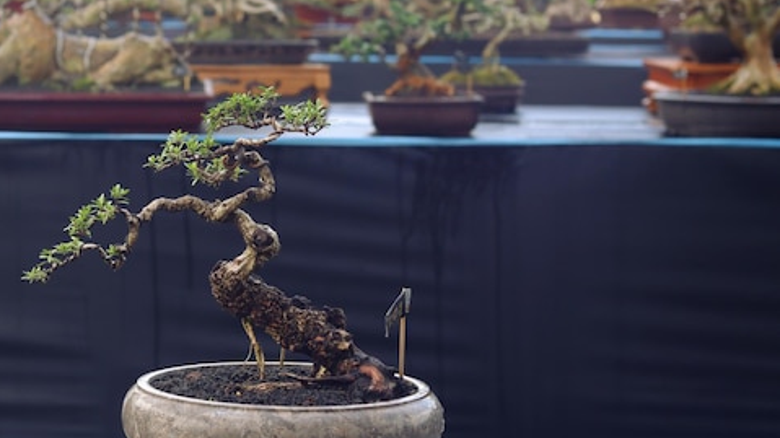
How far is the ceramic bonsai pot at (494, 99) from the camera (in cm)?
518.0
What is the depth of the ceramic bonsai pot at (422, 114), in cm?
385.4
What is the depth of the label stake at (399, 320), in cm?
221.9
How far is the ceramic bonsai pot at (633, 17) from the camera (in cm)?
782.4
